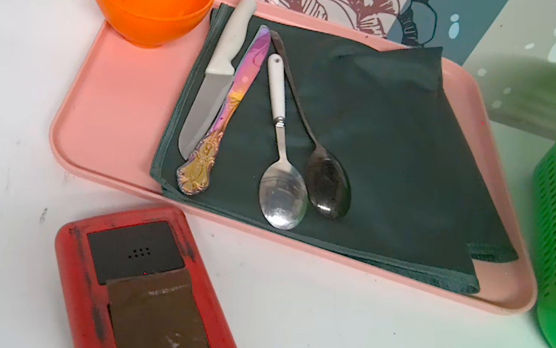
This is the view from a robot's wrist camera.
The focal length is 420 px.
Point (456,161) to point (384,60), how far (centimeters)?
Roughly 11.5 cm.
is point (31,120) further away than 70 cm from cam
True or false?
False.
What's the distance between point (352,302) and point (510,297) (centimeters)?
Roughly 12.5 cm.
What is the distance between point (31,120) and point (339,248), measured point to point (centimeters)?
Roughly 25.4 cm.
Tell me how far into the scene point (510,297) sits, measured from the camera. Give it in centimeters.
Roughly 38.1 cm.
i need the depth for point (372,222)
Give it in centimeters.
Roughly 36.6 cm.
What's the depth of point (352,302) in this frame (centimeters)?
Roughly 32.9 cm.
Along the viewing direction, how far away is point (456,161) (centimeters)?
Roughly 43.6 cm.
